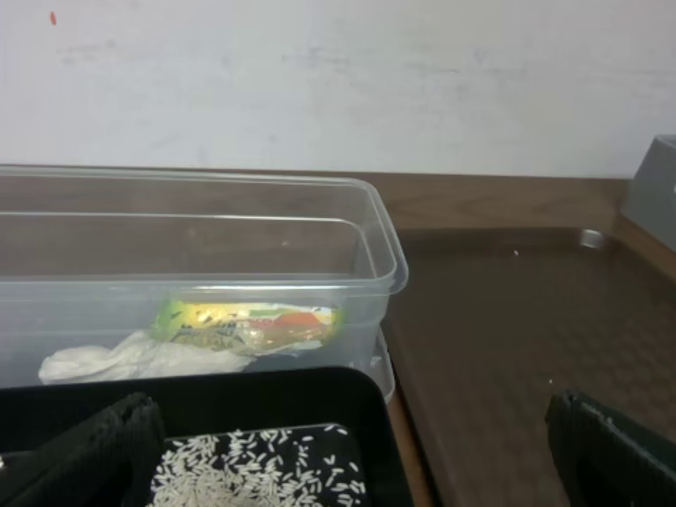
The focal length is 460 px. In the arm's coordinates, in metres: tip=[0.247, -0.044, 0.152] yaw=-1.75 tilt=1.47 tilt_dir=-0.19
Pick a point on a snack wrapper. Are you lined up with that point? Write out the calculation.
Snack wrapper: at (252, 323)
Going straight down, the gripper lands: below the picture
Error right in the picture ≈ -0.052 m
Error up in the picture ≈ 0.173 m
Picture right, in the arm's axes = (cos(yaw), sin(yaw)) = (cos(-1.75), sin(-1.75)) = (-0.178, -0.984)
Picture up, in the arm's axes = (-sin(yaw), cos(yaw)) = (0.984, -0.178)
Move = error right × picture right + error up × picture up = -0.052 × (-0.178, -0.984) + 0.173 × (0.984, -0.178) = (0.179, 0.020) m
Target = tip + move = (0.247, -0.044) + (0.179, 0.020) = (0.426, -0.024) m
Distance to move = √(0.179² + 0.020²) = 0.180 m
Lined up (within 0.02 m)? 0.180 ≥ 0.02, so no
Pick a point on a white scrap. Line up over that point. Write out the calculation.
White scrap: at (131, 358)
Going straight down, the gripper lands: below the picture
Error right in the picture ≈ -0.118 m
Error up in the picture ≈ 0.135 m
Picture right, in the arm's axes = (cos(yaw), sin(yaw)) = (cos(-1.75), sin(-1.75)) = (-0.178, -0.984)
Picture up, in the arm's axes = (-sin(yaw), cos(yaw)) = (0.984, -0.178)
Move = error right × picture right + error up × picture up = -0.118 × (-0.178, -0.984) + 0.135 × (0.984, -0.178) = (0.154, 0.092) m
Target = tip + move = (0.247, -0.044) + (0.154, 0.092) = (0.401, 0.048) m
Distance to move = √(0.154² + 0.092²) = 0.179 m
Lined up before the move (within 0.02 m)? 0.179 ≥ 0.02, so no
